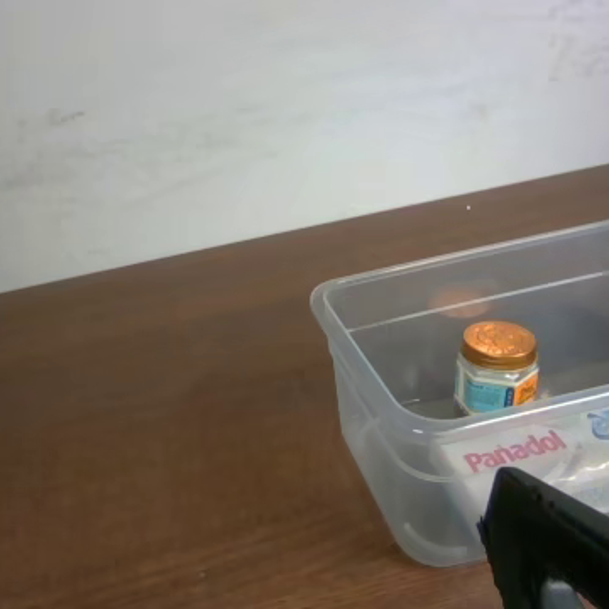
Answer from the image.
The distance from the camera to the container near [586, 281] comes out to 33 cm.
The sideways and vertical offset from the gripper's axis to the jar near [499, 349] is 16 cm right and 9 cm down.
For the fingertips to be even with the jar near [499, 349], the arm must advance 20 cm.
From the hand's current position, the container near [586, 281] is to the right.
